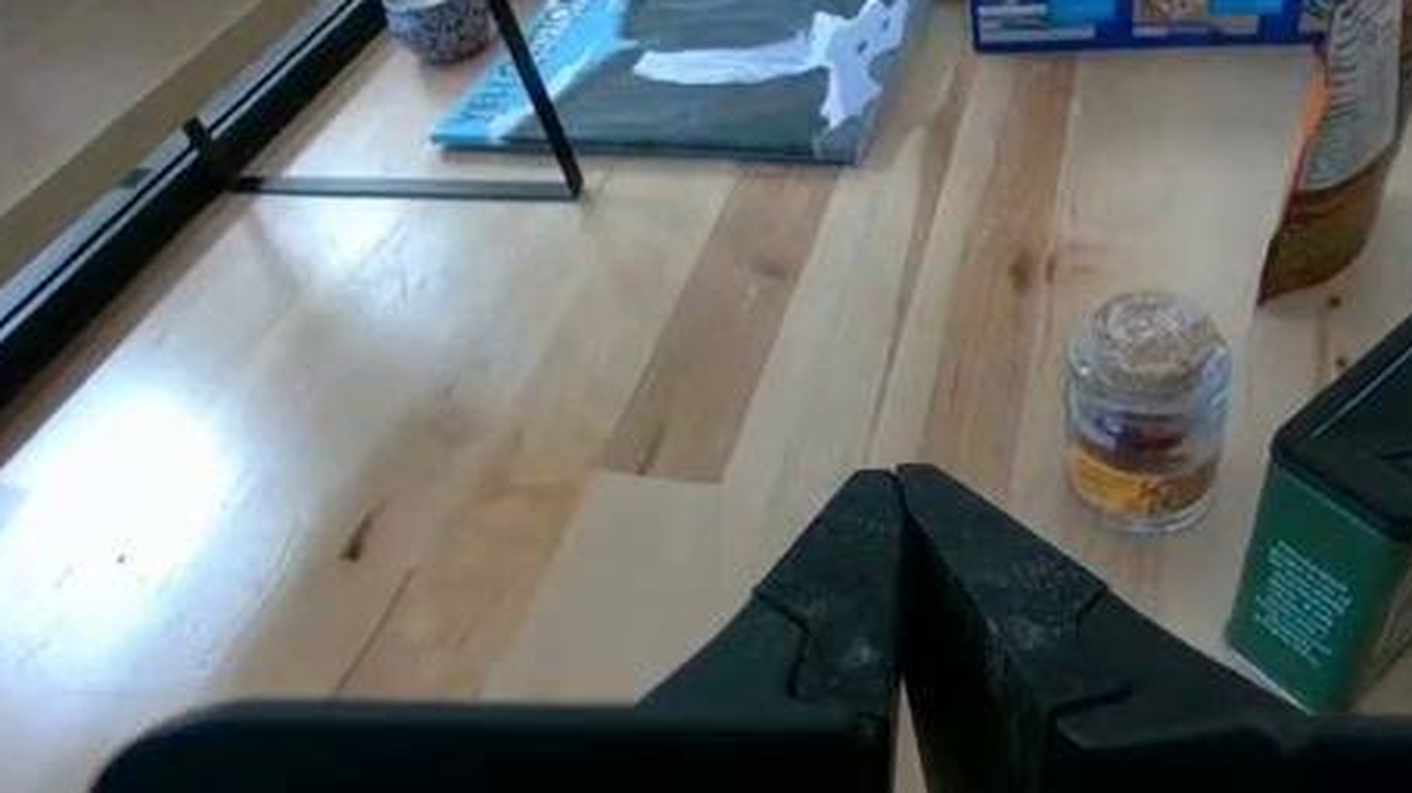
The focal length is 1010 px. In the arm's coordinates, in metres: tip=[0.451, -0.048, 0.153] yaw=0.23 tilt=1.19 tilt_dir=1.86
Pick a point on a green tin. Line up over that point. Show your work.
Green tin: at (1391, 499)
Going straight down, the gripper lands: below the image
Offset right in the image ≈ 0.088 m
Offset up in the image ≈ 0.046 m
Image right, in the arm's axes = (cos(yaw), sin(yaw)) = (cos(0.23), sin(0.23)) = (0.974, 0.228)
Image up, in the arm's axes = (-sin(yaw), cos(yaw)) = (-0.228, 0.974)
Move = offset right * image right + offset up * image up = 0.088 * (0.974, 0.228) + 0.046 * (-0.228, 0.974) = (0.075, 0.065) m
Target = tip + move = (0.451, -0.048) + (0.075, 0.065) = (0.526, 0.017) m
Distance to move = sqrt(0.075^2 + 0.065^2) = 0.099 m
Lined up already (within 0.02 m)? 0.099 >= 0.02, so no
